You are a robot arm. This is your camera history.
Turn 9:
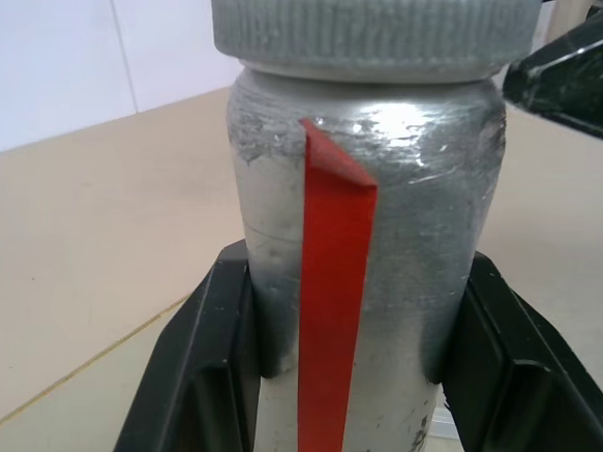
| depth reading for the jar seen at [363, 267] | 0.059 m. |
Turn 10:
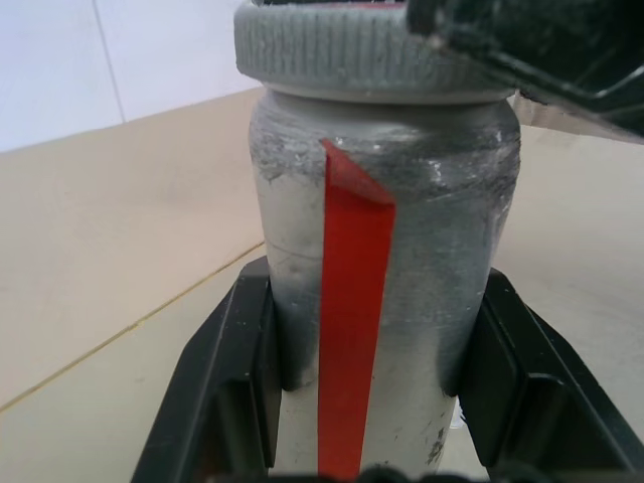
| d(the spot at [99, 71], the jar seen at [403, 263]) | 0.630 m. |
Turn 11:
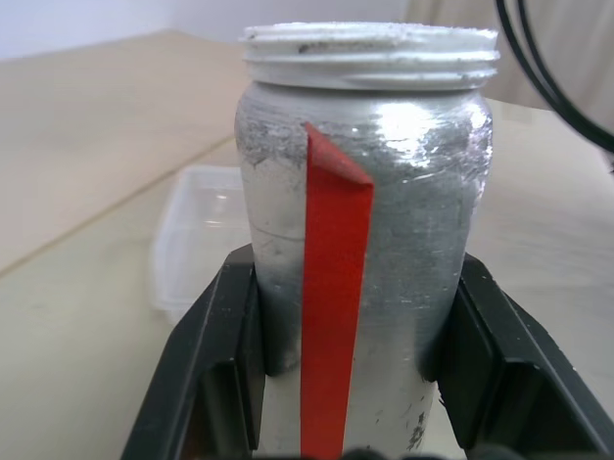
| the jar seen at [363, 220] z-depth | 0.058 m. |
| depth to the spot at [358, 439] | 0.080 m. |
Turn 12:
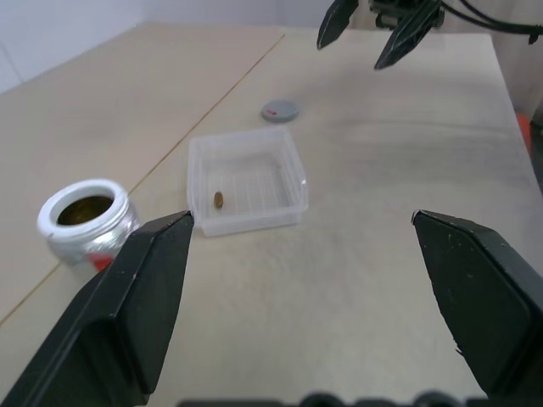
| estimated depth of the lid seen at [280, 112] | 0.453 m. |
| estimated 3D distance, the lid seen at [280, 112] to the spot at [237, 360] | 0.329 m. |
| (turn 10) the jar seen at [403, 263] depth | 0.058 m. |
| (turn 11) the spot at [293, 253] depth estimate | 0.064 m. |
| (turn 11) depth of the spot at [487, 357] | 0.062 m. |
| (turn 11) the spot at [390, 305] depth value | 0.064 m. |
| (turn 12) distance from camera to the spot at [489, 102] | 0.453 m. |
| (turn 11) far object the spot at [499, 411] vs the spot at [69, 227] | The spot at [69, 227]. |
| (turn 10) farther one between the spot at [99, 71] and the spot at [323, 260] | The spot at [99, 71]. |
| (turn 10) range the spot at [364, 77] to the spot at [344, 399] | 0.053 m. |
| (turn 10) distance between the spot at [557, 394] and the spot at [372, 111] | 0.050 m. |
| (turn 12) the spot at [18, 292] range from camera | 0.264 m. |
